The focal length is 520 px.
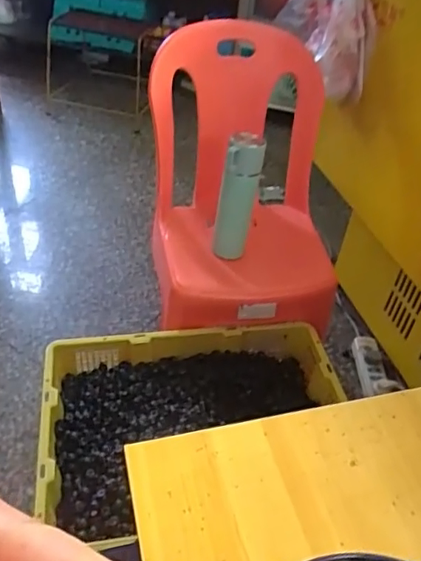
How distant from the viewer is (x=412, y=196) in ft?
4.188

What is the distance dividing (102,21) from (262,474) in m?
1.827

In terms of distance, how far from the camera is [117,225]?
4.961ft

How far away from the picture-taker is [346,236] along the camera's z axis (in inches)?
56.69

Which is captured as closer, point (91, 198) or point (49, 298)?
point (49, 298)

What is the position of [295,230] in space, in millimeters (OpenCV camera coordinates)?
(170, -101, 1046)

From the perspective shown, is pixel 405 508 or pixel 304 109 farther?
pixel 304 109

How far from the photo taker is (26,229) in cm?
146.3

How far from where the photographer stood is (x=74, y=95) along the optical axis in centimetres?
202.1

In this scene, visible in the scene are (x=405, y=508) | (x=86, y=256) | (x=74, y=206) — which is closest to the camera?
(x=405, y=508)

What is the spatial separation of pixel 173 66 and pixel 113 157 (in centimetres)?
85.7

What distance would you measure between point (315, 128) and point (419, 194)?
371 millimetres

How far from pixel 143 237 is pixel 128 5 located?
1135mm

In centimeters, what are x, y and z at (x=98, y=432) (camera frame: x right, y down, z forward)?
(-17.2, 23.3, 81.7)

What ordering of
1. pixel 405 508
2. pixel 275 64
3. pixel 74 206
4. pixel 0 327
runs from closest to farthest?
pixel 405 508 → pixel 275 64 → pixel 0 327 → pixel 74 206

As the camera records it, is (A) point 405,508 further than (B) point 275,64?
No

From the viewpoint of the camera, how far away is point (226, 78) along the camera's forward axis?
1.043m

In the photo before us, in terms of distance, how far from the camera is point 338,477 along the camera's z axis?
17.18 inches

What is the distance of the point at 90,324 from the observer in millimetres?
1264

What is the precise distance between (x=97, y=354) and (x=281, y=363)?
1.087ft

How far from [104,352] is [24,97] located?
1.524 m

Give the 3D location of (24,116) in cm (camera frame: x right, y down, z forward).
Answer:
(-71.3, -62.7, 200.0)

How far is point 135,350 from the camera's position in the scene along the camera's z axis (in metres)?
0.917
